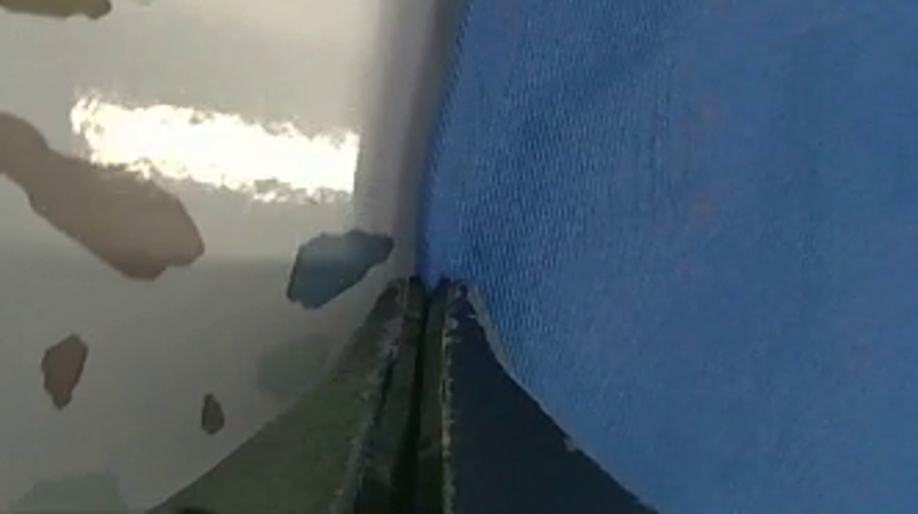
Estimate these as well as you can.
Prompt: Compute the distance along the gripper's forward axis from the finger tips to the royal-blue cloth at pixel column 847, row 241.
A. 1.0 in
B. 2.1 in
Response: A.

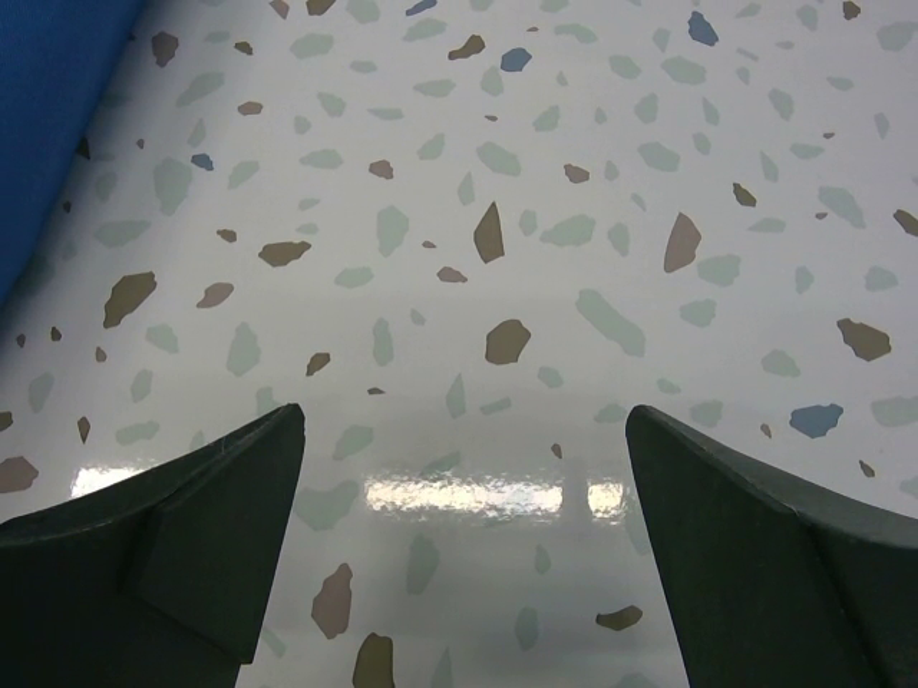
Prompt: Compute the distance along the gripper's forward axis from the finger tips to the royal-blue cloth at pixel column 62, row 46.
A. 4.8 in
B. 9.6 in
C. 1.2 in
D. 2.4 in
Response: A.

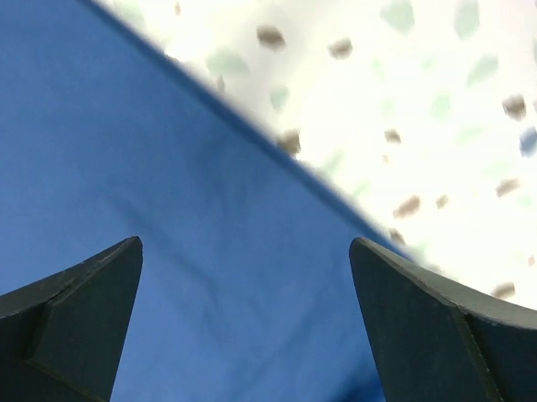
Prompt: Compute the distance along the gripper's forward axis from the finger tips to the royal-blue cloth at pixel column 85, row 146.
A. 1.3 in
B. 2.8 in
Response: B.

